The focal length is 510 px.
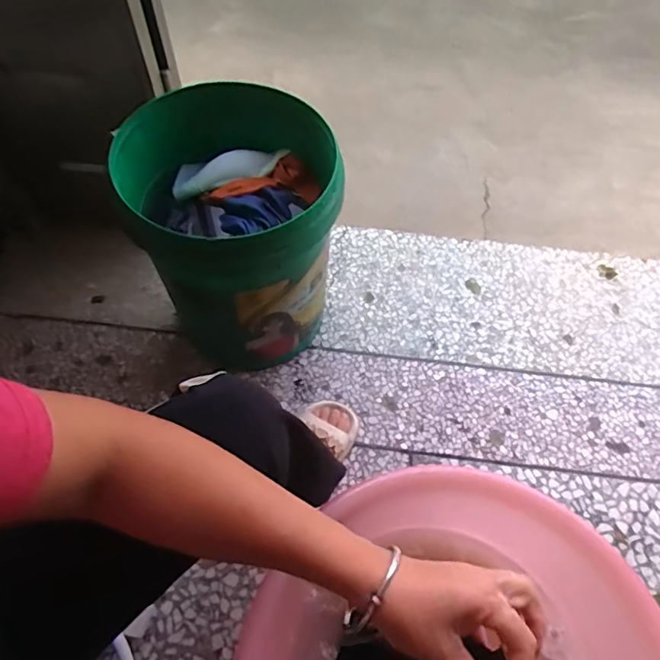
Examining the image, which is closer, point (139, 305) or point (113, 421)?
point (113, 421)

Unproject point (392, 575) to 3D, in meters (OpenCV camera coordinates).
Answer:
(0.043, 0.167, 0.346)

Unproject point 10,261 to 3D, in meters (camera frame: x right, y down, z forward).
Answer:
(-0.664, -0.142, 1.055)

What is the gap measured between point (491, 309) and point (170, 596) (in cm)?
76.3

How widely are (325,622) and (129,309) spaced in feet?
2.259

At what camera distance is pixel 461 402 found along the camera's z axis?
0.911 metres

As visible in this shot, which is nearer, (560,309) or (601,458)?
(601,458)

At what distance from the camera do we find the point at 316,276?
793 mm

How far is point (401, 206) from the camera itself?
4.007 feet

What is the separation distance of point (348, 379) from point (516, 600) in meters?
0.589

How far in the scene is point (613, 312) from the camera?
102.5 centimetres

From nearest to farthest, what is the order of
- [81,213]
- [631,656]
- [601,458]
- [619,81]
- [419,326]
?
1. [631,656]
2. [601,458]
3. [419,326]
4. [81,213]
5. [619,81]

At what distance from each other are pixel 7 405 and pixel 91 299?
83.9 cm

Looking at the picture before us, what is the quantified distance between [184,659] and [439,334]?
2.206 ft

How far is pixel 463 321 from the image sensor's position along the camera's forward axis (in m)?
1.005

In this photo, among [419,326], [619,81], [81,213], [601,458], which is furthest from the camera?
[619,81]

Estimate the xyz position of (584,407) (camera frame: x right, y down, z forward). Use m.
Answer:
(0.459, 0.139, 0.915)

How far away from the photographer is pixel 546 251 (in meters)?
1.113

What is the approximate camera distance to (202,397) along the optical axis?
430mm

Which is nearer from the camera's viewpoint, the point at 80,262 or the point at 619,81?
the point at 80,262

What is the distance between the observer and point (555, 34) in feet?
6.035

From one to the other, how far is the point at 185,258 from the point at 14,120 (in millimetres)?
663

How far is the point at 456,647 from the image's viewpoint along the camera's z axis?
0.341 metres
